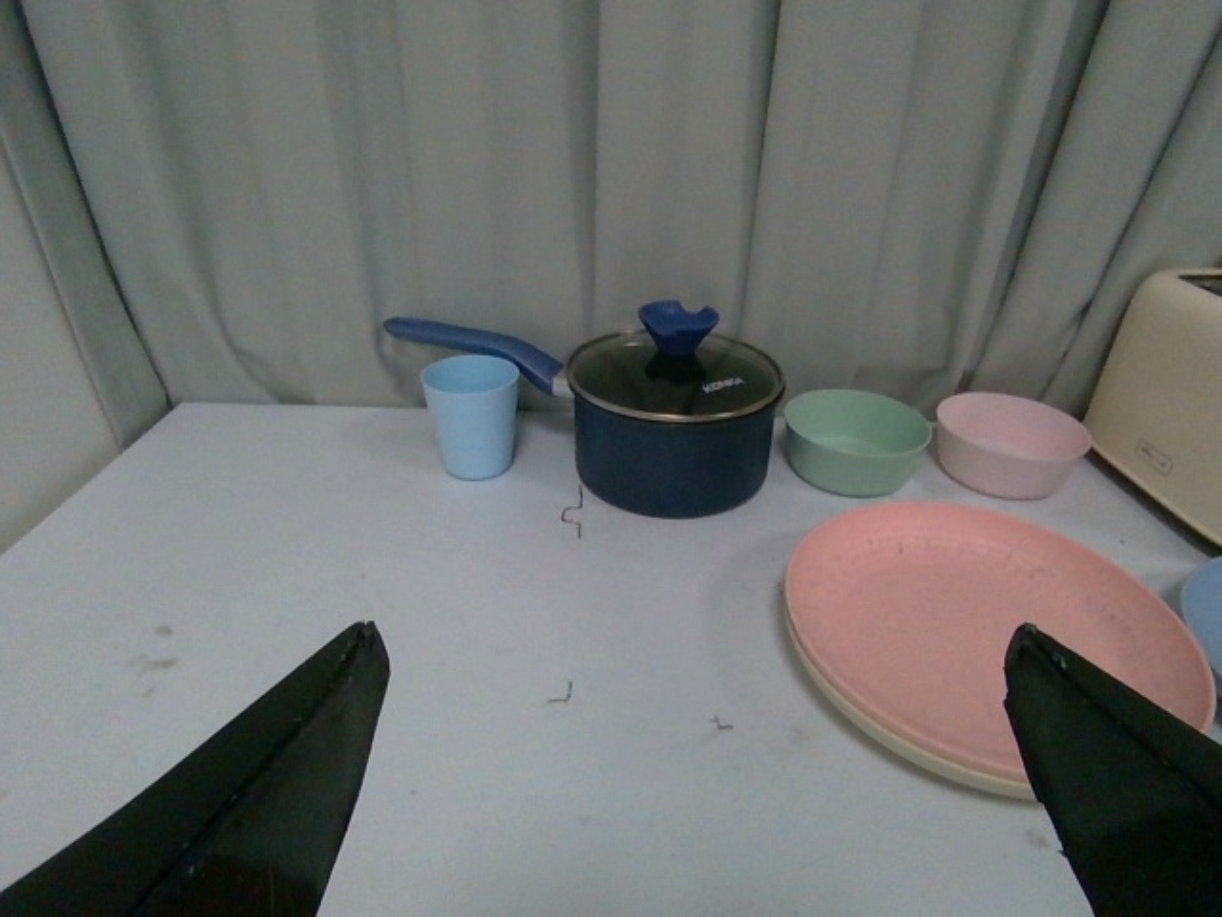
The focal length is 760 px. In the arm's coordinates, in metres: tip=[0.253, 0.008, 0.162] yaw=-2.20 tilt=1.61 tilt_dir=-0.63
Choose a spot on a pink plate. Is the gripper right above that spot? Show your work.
Pink plate: at (909, 597)
Where the gripper would land: below the picture
Gap right in the picture ≈ 0.195 m
Gap up in the picture ≈ 0.320 m
Picture right, in the arm's axes = (cos(yaw), sin(yaw)) = (cos(-2.20), sin(-2.20)) = (-0.589, -0.808)
Picture up, in the arm's axes = (-sin(yaw), cos(yaw)) = (0.808, -0.589)
Move = gap right × picture right + gap up × picture up = 0.195 × (-0.589, -0.808) + 0.320 × (0.808, -0.589) = (0.144, -0.346) m
Goal = tip + move = (0.253, 0.008) + (0.144, -0.346) = (0.397, -0.338) m
Distance to move = √(0.144² + (-0.346)²) = 0.375 m
Lined up (within 0.02 m)? 0.375 ≥ 0.02, so no
